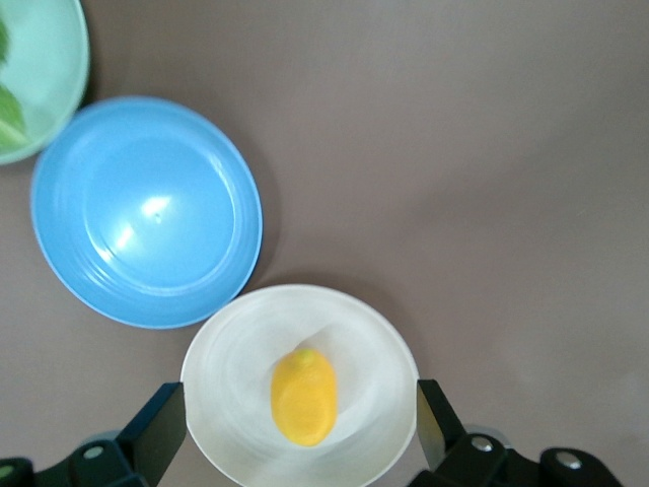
**Determine the axial distance between the fingertips and the lemon. Report lengths in cm.**
15.3 cm

**how about the lemon, up or down from the tool axis in the gripper cam?**
down

